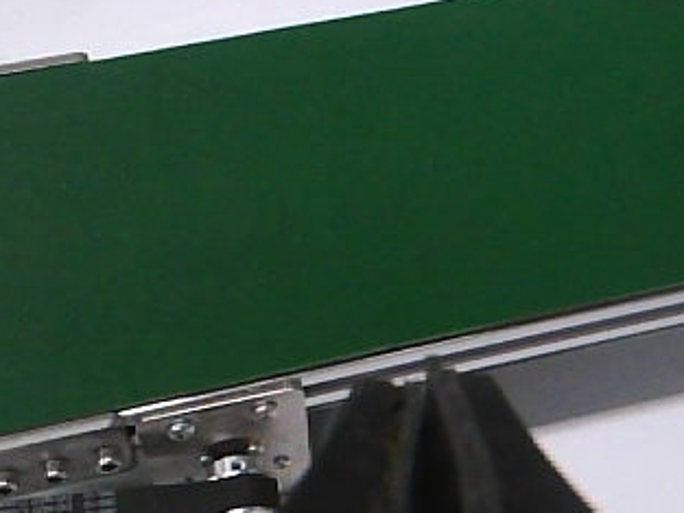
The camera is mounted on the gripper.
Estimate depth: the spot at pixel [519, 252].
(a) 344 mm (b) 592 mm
a
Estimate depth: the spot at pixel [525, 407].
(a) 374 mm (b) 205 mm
a
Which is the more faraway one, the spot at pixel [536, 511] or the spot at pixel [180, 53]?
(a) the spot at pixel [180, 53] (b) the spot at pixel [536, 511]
a
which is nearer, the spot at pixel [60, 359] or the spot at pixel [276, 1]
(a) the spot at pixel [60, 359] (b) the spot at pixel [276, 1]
a
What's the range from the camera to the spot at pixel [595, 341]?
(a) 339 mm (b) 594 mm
a
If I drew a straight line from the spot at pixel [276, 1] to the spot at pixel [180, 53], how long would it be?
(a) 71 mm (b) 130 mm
b
